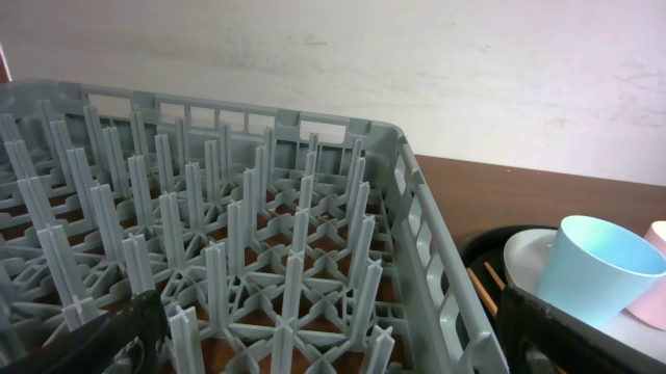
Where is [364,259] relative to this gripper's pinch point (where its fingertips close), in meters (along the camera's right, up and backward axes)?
(0.027, -0.026, -0.189)

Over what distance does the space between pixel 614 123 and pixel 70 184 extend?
0.83 metres

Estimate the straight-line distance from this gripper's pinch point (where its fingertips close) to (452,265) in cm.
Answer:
15.3

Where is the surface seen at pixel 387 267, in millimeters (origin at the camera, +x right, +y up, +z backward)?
(53, -79, -333)

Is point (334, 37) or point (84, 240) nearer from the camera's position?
point (84, 240)

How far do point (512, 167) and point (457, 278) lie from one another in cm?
50.5

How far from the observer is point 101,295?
0.27 meters

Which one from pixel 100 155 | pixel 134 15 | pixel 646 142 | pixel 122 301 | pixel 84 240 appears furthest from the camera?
pixel 646 142

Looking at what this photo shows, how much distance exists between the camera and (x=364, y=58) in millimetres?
555

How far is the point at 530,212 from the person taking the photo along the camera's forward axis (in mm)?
500

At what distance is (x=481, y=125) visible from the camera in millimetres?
606

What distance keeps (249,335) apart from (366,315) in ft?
0.30

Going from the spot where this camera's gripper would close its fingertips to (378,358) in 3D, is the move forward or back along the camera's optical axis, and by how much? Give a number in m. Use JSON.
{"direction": "forward", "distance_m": 0.087}

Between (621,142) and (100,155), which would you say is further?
(621,142)

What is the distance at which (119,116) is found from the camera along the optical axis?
0.47 meters

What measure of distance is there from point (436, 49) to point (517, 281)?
377mm

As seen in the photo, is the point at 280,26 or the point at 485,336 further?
the point at 280,26

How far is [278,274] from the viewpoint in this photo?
0.31 m

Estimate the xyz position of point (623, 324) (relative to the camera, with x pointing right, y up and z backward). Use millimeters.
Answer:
(281, -133, -325)

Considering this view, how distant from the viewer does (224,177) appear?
434mm

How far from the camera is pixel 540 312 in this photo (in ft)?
0.25

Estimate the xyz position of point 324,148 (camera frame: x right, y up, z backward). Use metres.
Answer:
(-0.013, 0.055, -0.468)

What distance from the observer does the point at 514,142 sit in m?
0.62

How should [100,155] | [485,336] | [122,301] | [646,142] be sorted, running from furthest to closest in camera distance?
1. [646,142]
2. [100,155]
3. [122,301]
4. [485,336]

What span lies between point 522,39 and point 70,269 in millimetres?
641

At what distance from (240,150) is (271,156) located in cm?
4.0

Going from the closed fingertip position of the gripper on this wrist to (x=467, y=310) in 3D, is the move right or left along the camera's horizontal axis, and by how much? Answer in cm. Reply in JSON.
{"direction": "right", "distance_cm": 7.9}
